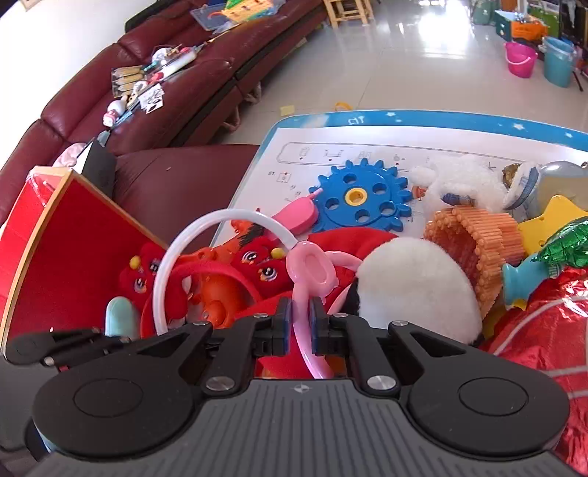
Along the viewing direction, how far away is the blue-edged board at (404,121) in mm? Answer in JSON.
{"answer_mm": 352}
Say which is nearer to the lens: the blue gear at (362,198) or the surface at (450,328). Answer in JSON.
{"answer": "surface at (450,328)"}
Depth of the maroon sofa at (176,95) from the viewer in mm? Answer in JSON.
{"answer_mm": 1025}
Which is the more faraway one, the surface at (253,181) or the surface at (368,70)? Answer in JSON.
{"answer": "surface at (368,70)"}
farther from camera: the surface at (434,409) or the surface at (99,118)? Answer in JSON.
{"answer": "surface at (99,118)"}
